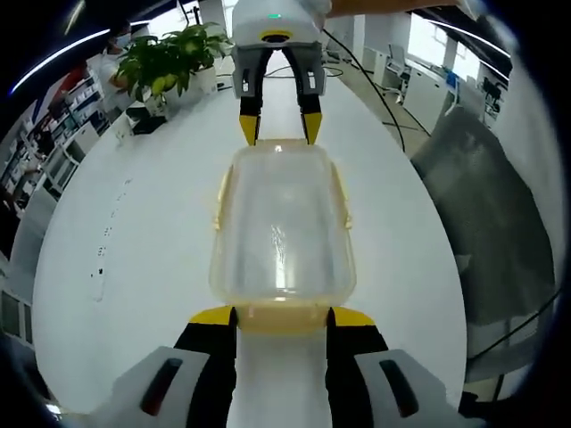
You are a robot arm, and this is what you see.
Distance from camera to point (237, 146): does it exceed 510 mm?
No.

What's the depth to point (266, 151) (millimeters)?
214 mm.

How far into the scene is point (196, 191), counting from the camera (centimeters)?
28.1 cm.

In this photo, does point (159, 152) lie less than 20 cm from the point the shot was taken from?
No.

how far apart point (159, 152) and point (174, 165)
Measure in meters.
0.095 m.

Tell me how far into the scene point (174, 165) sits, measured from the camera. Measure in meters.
0.322 m.

